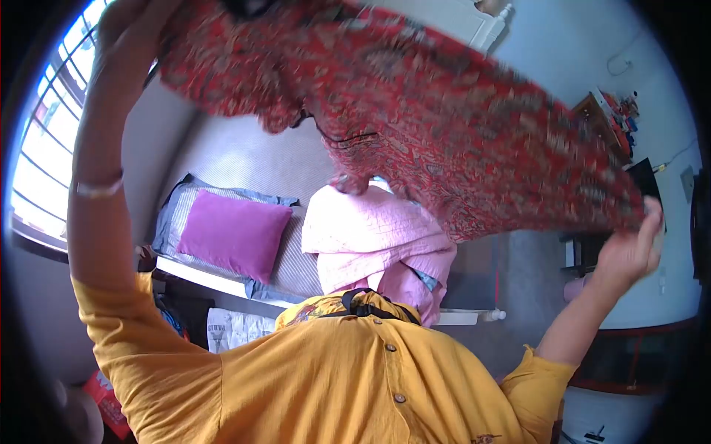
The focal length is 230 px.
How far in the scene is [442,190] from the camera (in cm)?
41.5

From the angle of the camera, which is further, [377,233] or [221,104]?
[377,233]

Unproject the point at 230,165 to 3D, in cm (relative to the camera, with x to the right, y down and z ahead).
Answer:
(-65.2, -29.2, 96.4)

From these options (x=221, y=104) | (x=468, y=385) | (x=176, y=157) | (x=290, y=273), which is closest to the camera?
(x=221, y=104)

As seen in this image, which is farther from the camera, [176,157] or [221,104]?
[176,157]

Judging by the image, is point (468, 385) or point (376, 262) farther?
point (376, 262)

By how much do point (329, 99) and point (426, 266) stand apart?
623 millimetres

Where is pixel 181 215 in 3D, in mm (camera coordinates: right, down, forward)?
(-769, -40, 748)

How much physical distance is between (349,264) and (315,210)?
0.236 meters

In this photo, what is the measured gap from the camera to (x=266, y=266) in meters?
0.701

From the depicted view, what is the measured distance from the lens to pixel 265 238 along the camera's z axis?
0.701 meters

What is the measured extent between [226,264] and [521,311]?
6.409ft

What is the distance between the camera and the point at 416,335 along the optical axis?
290 millimetres

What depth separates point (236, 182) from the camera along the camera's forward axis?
3.061 feet

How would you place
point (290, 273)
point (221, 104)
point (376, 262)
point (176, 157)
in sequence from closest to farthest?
1. point (221, 104)
2. point (376, 262)
3. point (290, 273)
4. point (176, 157)

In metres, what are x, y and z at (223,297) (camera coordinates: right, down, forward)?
(-0.816, 0.426, 1.112)

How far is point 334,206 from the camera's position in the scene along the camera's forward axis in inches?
29.73

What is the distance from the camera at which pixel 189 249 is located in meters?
0.646

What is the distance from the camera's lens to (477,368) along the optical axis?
9.13 inches

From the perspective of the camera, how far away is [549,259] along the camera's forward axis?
1.477 meters

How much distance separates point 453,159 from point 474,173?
35mm

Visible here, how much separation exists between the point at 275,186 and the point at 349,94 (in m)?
0.822

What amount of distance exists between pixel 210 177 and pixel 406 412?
1.171 m
